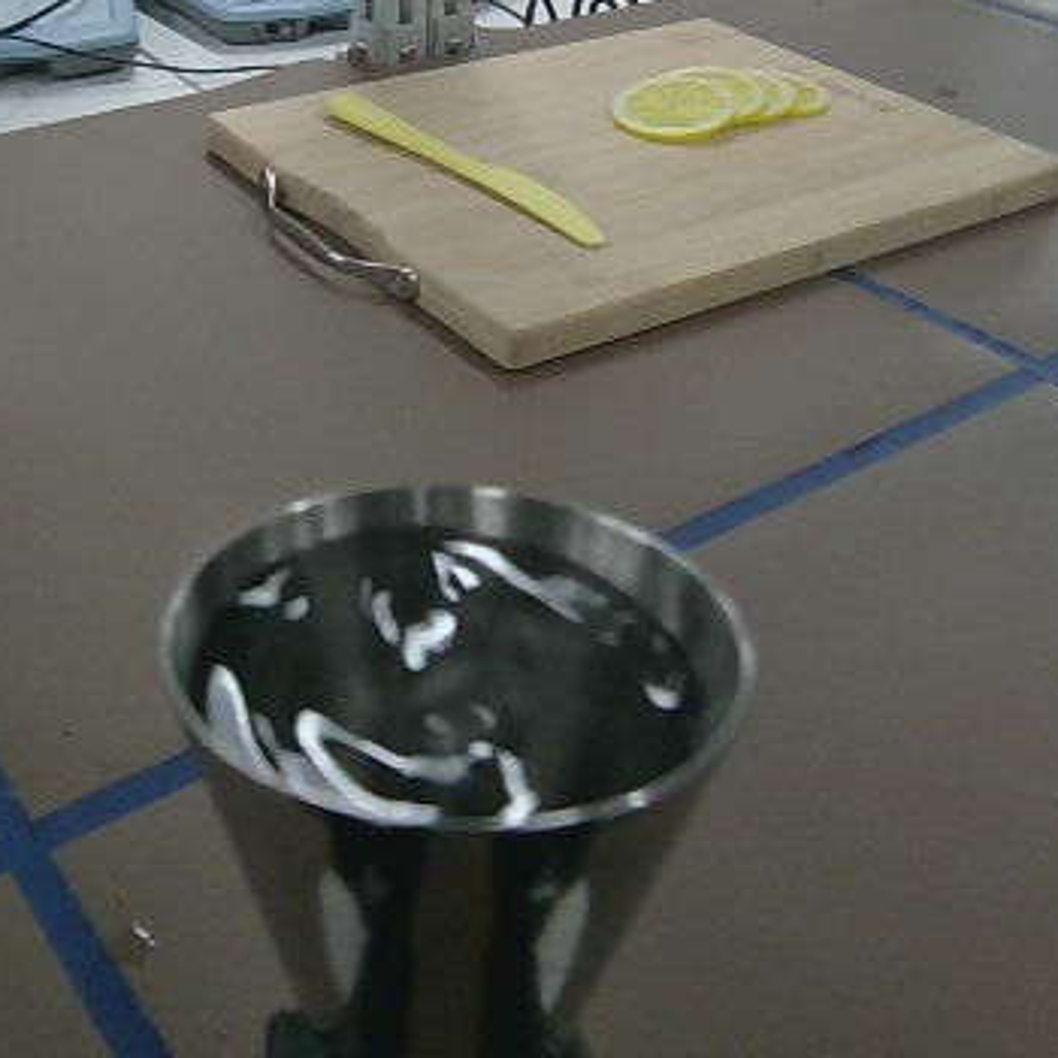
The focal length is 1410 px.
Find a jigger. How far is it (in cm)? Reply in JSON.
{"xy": [460, 702], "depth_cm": 12.8}
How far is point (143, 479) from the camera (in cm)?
44.9
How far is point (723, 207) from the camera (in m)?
0.592
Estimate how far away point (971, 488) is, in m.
0.455
